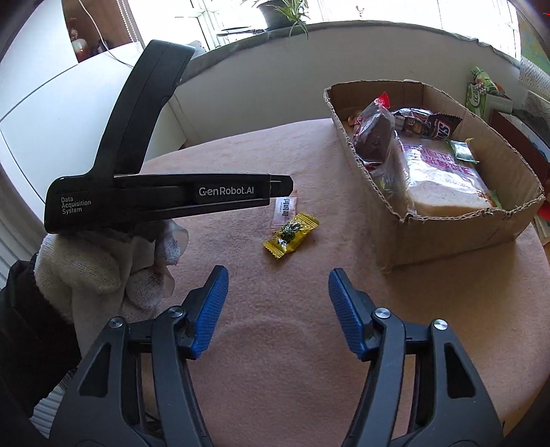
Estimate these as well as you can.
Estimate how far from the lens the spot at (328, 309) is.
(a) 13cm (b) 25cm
(a) 13cm
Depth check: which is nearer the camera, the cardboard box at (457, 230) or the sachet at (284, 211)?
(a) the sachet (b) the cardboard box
(b) the cardboard box
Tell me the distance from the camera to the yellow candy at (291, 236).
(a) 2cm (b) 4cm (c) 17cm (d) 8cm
(c) 17cm
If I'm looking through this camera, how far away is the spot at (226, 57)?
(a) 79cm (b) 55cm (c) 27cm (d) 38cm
(b) 55cm
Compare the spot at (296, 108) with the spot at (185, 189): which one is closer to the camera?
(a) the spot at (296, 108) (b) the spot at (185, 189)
(b) the spot at (185, 189)
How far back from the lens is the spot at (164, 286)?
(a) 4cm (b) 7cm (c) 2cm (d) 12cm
(d) 12cm
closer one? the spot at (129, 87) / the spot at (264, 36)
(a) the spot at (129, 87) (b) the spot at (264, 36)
(a) the spot at (129, 87)
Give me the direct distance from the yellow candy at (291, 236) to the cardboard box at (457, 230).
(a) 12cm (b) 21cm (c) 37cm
(a) 12cm
